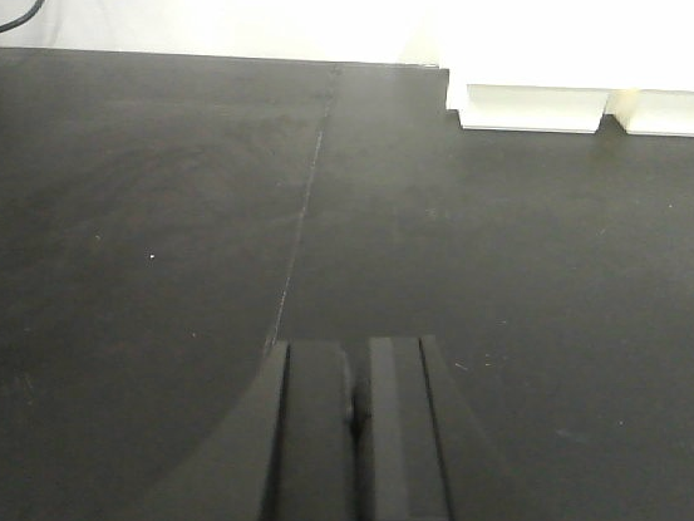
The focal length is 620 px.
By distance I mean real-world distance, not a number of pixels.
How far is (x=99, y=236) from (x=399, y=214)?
215mm

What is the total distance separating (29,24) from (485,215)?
64.6cm

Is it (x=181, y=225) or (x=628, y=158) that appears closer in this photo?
(x=181, y=225)

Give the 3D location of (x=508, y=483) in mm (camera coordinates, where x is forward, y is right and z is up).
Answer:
(75, 19, -26)

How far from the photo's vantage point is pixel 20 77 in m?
0.695

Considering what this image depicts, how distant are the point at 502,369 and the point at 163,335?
7.37 inches

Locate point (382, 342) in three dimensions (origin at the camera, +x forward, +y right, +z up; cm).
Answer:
(10.5, 0.6, -1.4)

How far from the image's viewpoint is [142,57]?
76.4cm

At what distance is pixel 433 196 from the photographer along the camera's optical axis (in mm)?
489

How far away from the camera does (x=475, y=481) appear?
7.6 cm

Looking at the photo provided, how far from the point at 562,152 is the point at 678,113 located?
0.398 feet

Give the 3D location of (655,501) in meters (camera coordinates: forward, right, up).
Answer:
(0.272, 0.132, -0.103)

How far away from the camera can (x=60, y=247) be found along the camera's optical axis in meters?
0.420

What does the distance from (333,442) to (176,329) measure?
287mm

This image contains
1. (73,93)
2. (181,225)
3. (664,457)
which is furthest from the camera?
(73,93)

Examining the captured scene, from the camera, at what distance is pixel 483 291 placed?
1.276ft

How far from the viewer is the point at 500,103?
1.898 feet

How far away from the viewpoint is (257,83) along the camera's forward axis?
0.697m

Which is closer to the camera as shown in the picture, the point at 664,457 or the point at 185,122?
the point at 664,457

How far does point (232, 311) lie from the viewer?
1.211 ft

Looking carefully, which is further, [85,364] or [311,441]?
[85,364]

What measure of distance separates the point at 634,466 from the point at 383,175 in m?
0.302

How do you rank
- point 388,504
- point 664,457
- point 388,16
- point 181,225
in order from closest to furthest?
point 388,504, point 664,457, point 181,225, point 388,16
